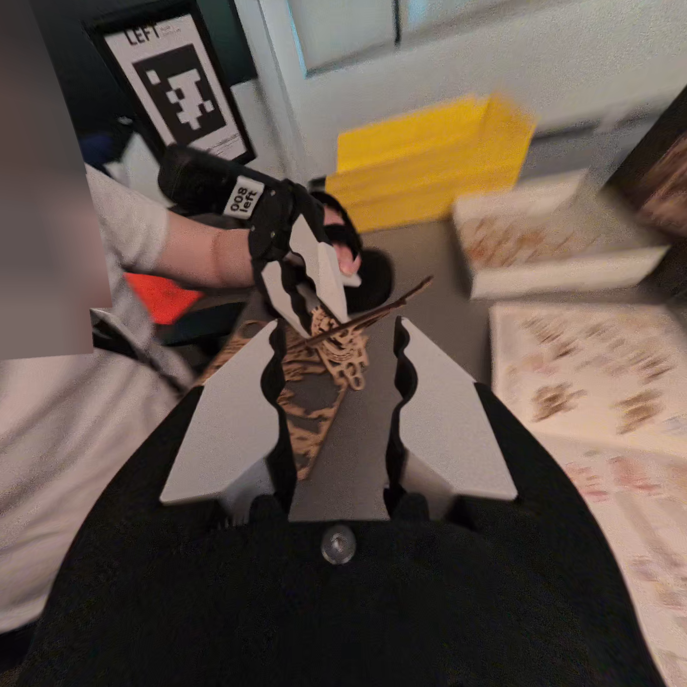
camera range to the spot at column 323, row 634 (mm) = 41
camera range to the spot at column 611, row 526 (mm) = 185
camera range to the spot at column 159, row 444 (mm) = 72
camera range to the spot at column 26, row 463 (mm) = 265
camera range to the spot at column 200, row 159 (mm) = 211
